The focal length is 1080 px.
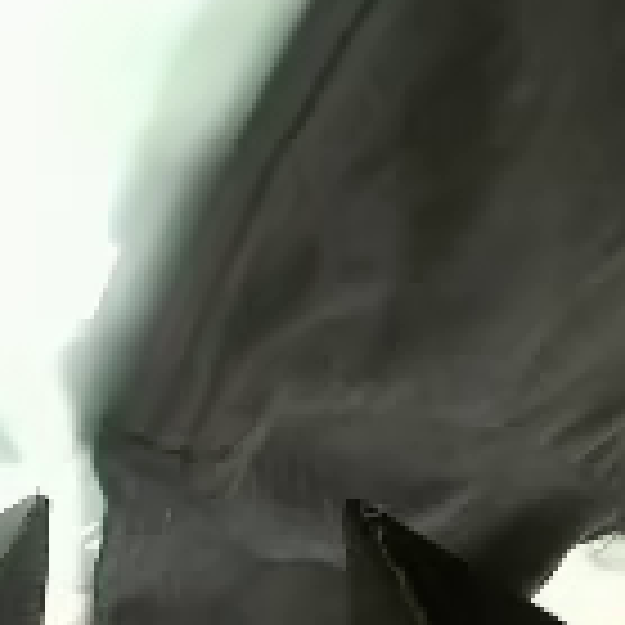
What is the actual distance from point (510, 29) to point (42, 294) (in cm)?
7.8

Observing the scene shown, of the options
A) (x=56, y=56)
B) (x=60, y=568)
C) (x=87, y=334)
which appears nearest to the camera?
(x=56, y=56)

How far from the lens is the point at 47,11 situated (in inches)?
4.70

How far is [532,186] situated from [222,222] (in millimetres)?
64

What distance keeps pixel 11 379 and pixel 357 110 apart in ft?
0.215

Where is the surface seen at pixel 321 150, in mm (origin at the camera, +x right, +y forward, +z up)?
(1, 160, 24)

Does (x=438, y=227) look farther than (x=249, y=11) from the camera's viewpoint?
Yes

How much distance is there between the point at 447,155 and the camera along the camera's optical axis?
17.7cm

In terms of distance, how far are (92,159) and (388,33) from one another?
0.044m

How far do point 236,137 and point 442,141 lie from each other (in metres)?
0.039

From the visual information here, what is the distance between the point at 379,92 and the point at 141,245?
41 mm

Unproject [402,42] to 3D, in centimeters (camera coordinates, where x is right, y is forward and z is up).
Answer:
(1.2, 15.3, 3.7)

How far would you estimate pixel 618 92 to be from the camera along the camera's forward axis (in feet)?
0.621

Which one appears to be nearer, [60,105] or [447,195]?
[60,105]

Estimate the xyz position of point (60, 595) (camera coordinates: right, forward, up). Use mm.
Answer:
(-52, 220, -59)

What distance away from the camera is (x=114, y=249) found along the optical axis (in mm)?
153

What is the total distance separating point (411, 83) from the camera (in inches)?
6.30

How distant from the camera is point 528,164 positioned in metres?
0.190

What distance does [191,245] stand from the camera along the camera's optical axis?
0.528ft

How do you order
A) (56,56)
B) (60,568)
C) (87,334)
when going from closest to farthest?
(56,56) → (87,334) → (60,568)

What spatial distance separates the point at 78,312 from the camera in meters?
0.159

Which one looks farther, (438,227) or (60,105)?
(438,227)

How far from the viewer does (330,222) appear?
174 mm
